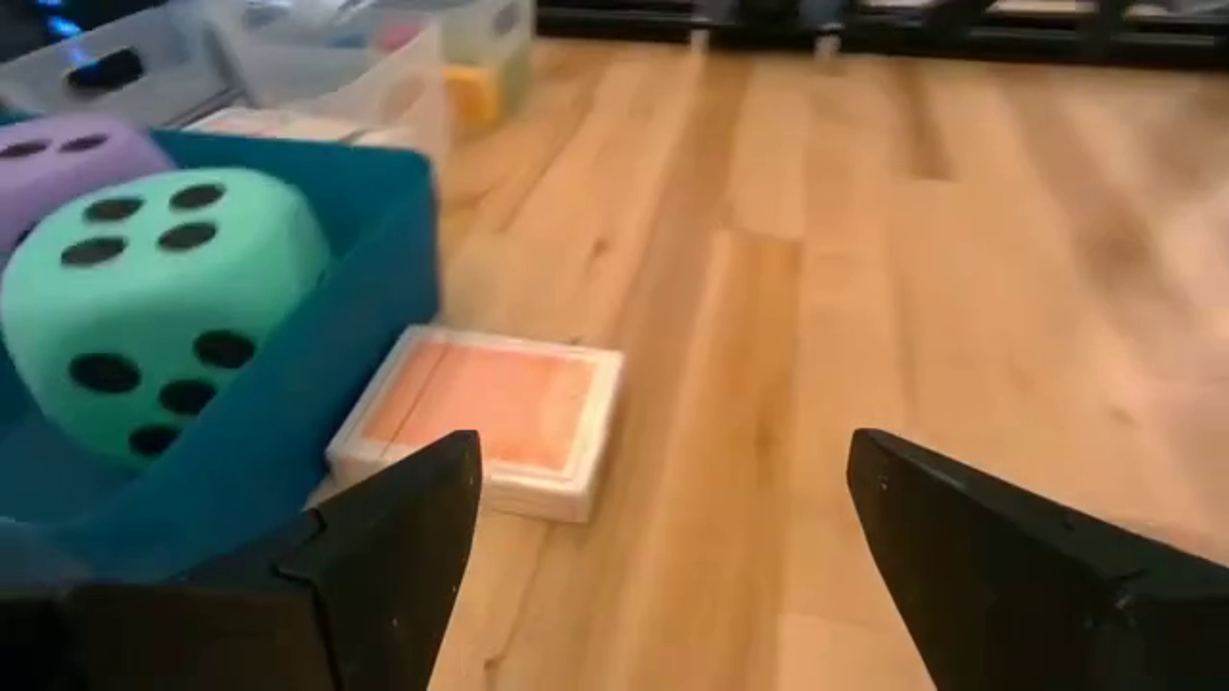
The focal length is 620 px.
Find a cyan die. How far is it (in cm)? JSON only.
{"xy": [160, 275], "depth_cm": 17.6}
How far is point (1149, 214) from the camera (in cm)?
33.9
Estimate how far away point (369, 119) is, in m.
0.307
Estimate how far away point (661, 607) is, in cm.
18.8
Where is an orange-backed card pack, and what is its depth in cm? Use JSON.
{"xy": [519, 390], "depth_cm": 22.8}
